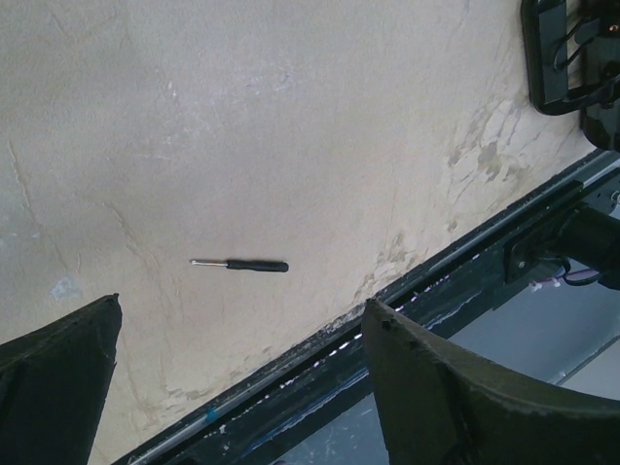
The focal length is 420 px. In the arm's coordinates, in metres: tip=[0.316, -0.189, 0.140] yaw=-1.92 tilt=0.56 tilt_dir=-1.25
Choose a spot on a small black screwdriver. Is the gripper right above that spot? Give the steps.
Small black screwdriver: at (244, 265)
Spot straight below the gripper: (152, 182)
Offset right in the image: about 0.061 m
Offset up in the image: about -0.077 m
Image right, in the arm's axes = (cos(yaw), sin(yaw)) = (cos(-1.92), sin(-1.92)) = (-0.342, -0.940)
Image up, in the arm's axes = (-sin(yaw), cos(yaw)) = (0.940, -0.342)
Move = offset right * image right + offset up * image up = 0.061 * (-0.342, -0.940) + (-0.077) * (0.940, -0.342) = (-0.093, -0.031) m
Target = tip + move = (0.316, -0.189) + (-0.093, -0.031) = (0.223, -0.220) m
Length of the move = sqrt((-0.093)^2 + (-0.031)^2) = 0.098 m
Lined up (within 0.02 m)? 0.098 >= 0.02, so no
